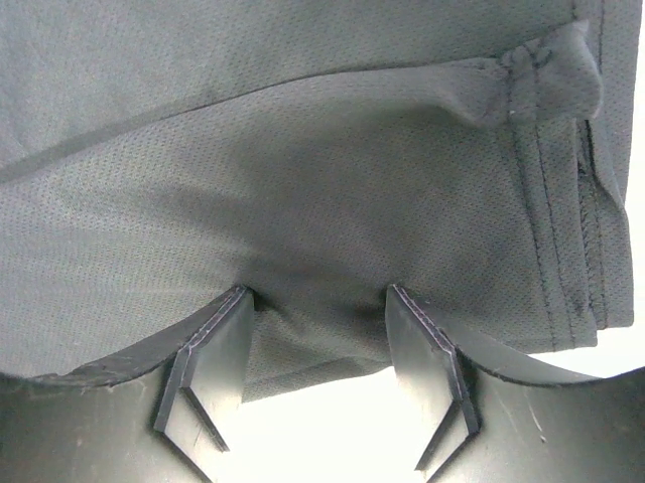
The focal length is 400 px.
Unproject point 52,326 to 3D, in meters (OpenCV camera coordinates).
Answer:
(-0.106, 0.034, 0.156)

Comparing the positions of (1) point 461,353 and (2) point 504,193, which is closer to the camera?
(1) point 461,353

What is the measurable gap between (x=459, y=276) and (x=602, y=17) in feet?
0.27

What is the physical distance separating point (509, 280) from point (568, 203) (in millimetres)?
30

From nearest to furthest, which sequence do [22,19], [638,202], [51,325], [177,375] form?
[177,375]
[22,19]
[638,202]
[51,325]

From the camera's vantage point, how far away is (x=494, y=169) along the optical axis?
0.12 metres

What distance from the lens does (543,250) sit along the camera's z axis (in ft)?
0.42

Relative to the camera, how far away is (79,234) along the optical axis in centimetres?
13.4

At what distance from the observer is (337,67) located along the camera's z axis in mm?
112

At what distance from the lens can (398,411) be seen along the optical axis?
0.602ft

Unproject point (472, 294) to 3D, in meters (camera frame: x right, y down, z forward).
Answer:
(0.053, 0.019, 0.138)

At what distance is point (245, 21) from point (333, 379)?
130mm

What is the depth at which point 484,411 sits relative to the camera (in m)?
0.06

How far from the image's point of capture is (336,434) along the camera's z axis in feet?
0.63

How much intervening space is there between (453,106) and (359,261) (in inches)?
2.21

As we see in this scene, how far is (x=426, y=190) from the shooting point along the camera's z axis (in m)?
0.12

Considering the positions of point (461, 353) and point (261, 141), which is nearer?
point (461, 353)

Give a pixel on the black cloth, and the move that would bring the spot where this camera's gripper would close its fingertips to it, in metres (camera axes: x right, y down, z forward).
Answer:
[303, 151], offset (-0.002, -0.046, -0.028)
